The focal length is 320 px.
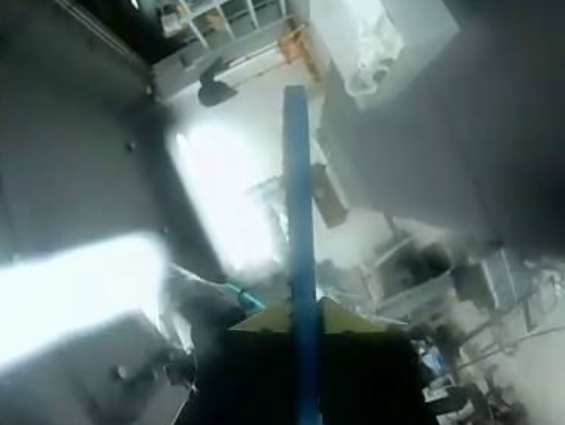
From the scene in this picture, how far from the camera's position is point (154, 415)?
242.3 cm

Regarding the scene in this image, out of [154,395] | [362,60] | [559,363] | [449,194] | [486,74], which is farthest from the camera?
[154,395]

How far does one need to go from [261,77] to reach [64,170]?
3272 millimetres

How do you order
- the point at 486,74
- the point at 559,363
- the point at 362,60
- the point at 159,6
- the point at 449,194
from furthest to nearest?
1. the point at 159,6
2. the point at 559,363
3. the point at 449,194
4. the point at 362,60
5. the point at 486,74

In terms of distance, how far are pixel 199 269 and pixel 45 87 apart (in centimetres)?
335.1

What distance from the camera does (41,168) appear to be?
7.410 ft

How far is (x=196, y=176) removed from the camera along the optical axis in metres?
4.84

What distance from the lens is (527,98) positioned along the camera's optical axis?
298 millimetres

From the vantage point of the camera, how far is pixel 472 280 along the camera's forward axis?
1752mm

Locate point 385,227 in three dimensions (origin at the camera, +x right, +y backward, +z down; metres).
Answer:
(1.522, -4.635, 0.232)

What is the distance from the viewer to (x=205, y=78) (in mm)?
4646

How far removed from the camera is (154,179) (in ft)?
15.62

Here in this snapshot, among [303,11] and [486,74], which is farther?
[303,11]

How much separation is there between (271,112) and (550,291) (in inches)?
168.41

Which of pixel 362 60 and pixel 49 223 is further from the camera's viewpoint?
pixel 49 223

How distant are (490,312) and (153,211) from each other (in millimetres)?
4193

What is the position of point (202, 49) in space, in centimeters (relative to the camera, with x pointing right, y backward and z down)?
(-139.8, -479.9, -267.2)

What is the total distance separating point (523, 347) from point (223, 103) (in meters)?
4.99

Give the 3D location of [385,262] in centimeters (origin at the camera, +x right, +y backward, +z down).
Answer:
(144.3, -438.6, 72.3)

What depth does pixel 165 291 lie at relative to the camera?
1.301ft

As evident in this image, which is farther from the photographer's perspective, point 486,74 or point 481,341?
point 481,341

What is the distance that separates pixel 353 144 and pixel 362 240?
3.35 m

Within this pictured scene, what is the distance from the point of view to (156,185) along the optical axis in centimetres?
471.7
